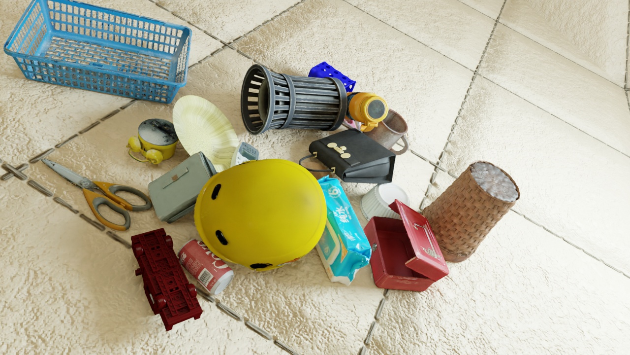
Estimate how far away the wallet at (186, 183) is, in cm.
85.9
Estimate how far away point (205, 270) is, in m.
0.765
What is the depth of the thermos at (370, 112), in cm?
114.5
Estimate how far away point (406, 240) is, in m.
0.889
